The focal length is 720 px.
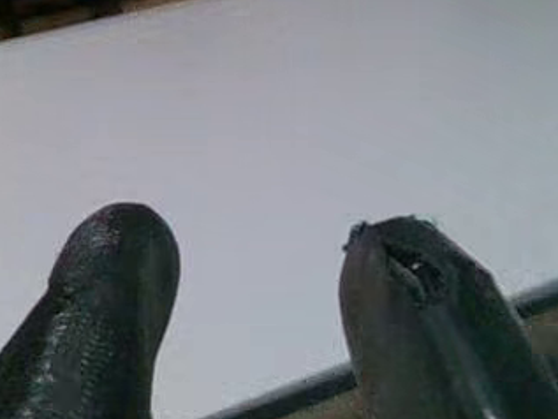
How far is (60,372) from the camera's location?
62 mm

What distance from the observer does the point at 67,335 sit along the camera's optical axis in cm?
6.6

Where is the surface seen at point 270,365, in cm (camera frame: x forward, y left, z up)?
(28.3, 0.4, -6.1)

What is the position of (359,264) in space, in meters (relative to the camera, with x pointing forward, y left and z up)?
(0.093, -0.010, -0.007)

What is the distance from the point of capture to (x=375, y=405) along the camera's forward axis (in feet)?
0.279

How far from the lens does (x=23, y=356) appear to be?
0.065m

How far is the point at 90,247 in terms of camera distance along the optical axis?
83 millimetres

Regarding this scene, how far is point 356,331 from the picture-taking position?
94mm

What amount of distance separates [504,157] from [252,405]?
0.235 metres

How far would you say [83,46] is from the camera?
30.20 inches

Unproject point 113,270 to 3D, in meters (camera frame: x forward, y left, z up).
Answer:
(0.078, 0.018, -0.007)

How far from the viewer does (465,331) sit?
71mm

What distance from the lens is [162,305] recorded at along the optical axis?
0.085 meters
